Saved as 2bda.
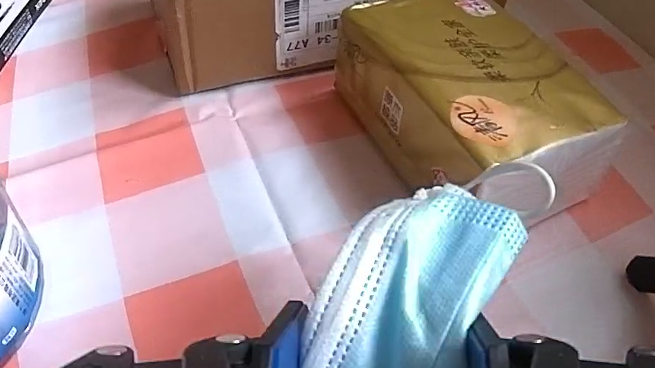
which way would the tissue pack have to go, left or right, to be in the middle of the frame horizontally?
left
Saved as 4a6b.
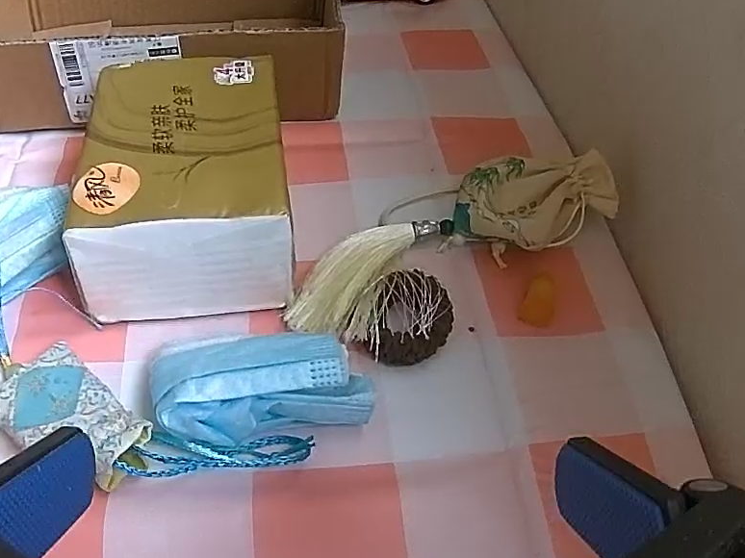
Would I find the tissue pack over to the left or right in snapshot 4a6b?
left
